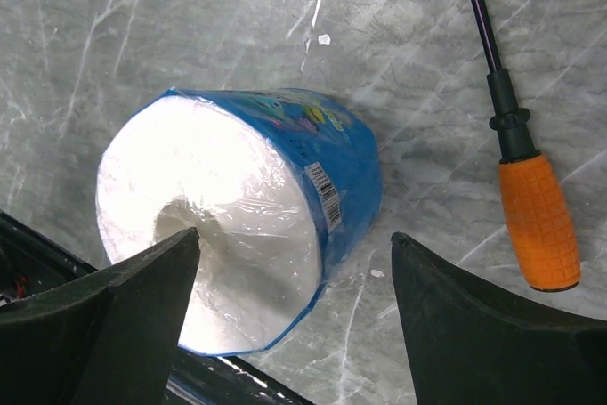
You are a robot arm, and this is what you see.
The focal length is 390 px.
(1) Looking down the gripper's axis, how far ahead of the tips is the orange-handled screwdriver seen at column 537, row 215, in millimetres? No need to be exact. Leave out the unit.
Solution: 21
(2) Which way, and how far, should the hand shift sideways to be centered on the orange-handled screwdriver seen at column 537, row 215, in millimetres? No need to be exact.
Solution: right 109
